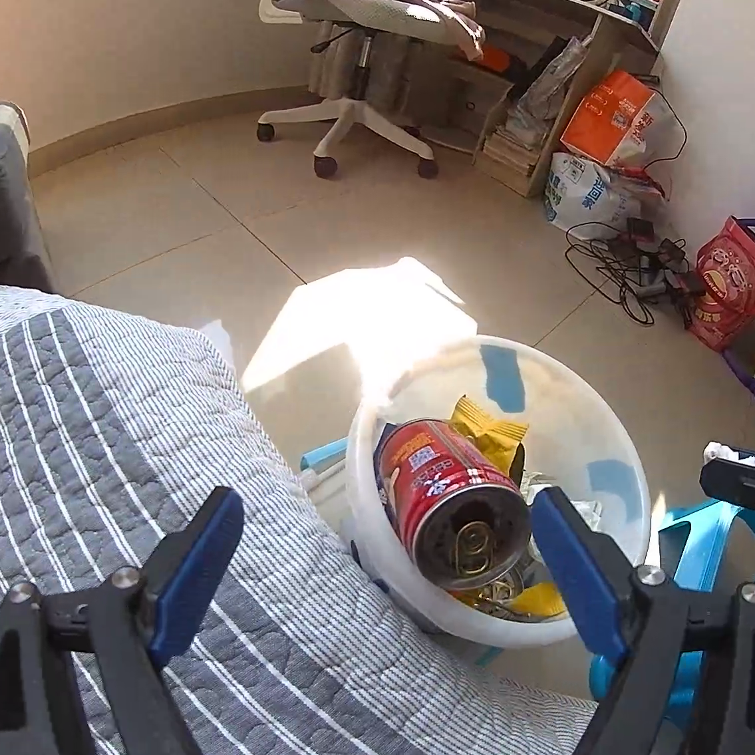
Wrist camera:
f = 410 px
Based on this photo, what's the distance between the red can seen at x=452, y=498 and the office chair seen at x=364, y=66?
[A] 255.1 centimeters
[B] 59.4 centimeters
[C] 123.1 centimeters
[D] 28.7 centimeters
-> [C]
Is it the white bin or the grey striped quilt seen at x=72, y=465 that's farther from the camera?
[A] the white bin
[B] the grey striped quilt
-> [A]
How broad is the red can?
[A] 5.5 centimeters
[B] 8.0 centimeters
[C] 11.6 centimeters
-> [A]
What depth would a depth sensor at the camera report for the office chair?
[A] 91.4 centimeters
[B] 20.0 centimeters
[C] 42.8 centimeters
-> [A]
